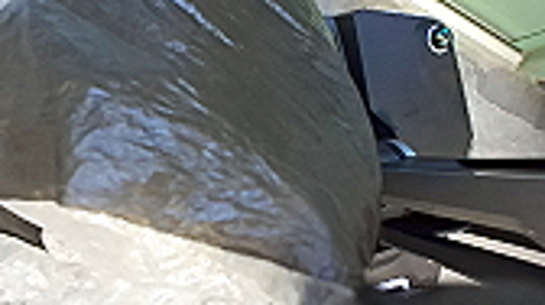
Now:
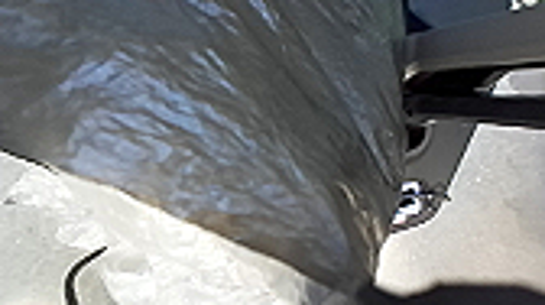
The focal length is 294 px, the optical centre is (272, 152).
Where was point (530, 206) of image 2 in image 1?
hidden
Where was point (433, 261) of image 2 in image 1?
out of view
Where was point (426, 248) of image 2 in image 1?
out of view
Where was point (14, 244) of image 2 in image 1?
out of view
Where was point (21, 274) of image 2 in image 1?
out of view
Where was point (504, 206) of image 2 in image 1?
hidden
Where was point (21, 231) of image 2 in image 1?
out of view
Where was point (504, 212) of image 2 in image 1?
hidden
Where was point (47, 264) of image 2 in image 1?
out of view
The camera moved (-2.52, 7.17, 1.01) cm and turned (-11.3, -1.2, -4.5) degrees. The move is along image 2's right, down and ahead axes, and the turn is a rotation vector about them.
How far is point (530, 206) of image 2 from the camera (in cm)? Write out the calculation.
Same point in image 1: hidden, so can't triangulate
Depth ≈ 118.9 cm
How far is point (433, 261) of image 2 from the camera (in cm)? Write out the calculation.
Same point in image 1: out of view, so can't triangulate
Depth ≈ 108.6 cm
